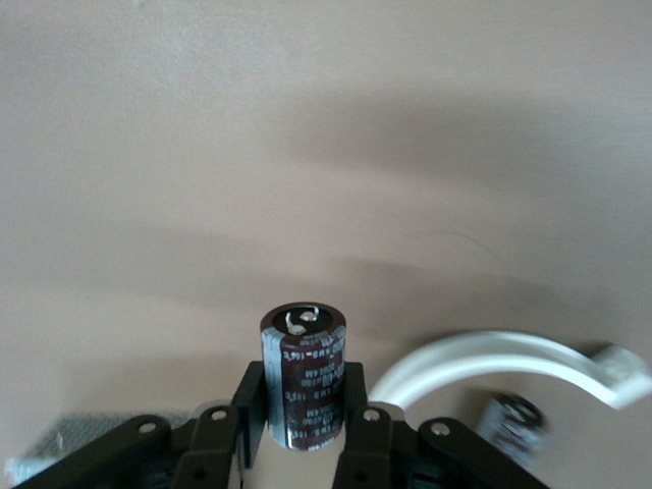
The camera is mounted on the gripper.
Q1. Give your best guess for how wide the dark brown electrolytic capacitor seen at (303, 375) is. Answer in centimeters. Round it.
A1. around 3 centimeters

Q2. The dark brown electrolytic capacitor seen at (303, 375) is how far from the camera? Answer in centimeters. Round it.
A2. around 13 centimeters

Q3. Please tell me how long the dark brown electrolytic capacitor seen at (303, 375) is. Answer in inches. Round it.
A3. around 2 inches

